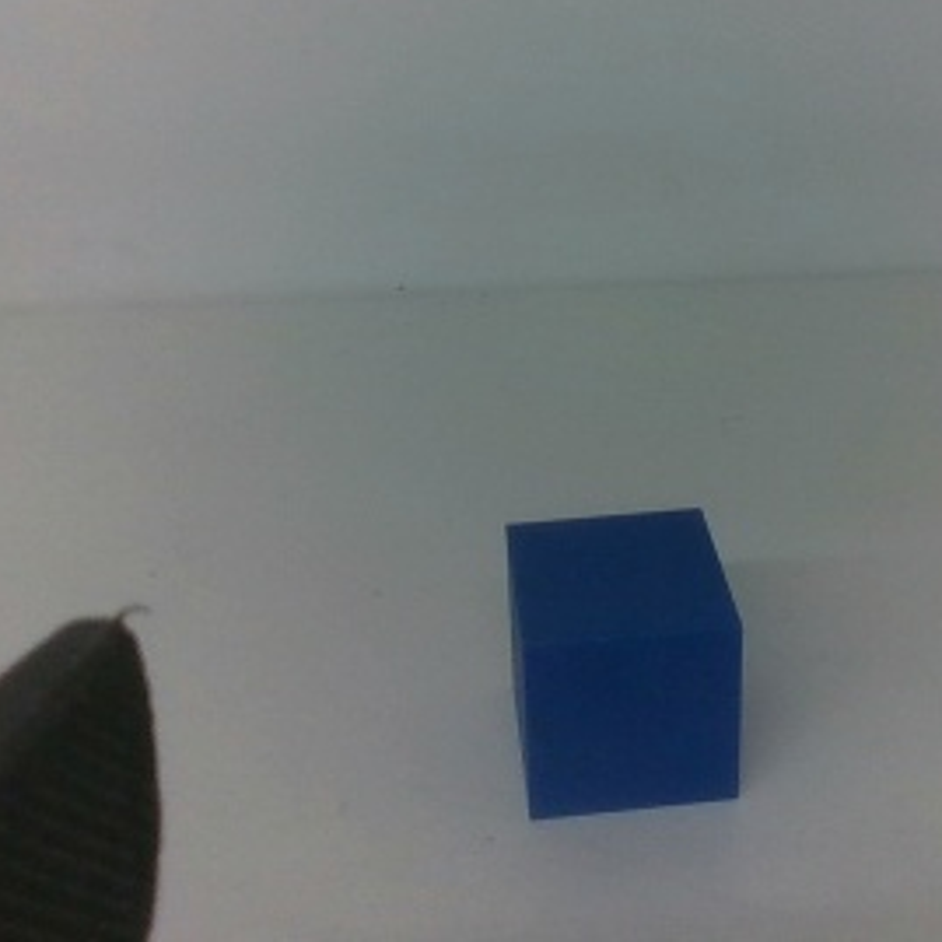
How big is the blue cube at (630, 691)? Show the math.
True span: about 6.7 cm
Endpoints: (616, 519), (640, 805)
Apparent span = sqrt((640 - 616)^2 + (805 - 519)^2) = 287 px
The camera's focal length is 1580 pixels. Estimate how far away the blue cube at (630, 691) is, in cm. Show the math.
Distance = focal length * true span / apparent span = 1580 * 6.7 / 287 = 36.9 cm
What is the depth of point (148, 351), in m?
0.602
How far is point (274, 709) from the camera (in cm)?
41.3
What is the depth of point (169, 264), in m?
0.634
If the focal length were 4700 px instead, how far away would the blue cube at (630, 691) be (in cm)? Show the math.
Distance = focal length * true span / apparent span = 4700 * 6.7 / 287 = 109.7 cm
